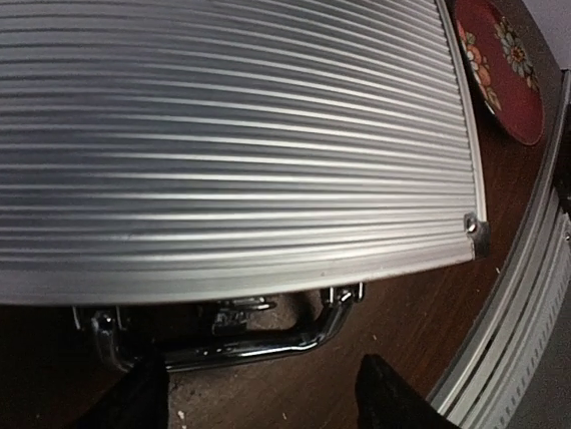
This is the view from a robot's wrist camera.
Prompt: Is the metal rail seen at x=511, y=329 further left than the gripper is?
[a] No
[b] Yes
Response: [a] No

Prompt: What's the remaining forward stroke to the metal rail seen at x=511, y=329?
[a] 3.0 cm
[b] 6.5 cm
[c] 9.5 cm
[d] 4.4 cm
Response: [c] 9.5 cm

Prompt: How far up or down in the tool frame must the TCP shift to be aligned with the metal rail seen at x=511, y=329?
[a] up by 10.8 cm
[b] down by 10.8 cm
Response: [b] down by 10.8 cm

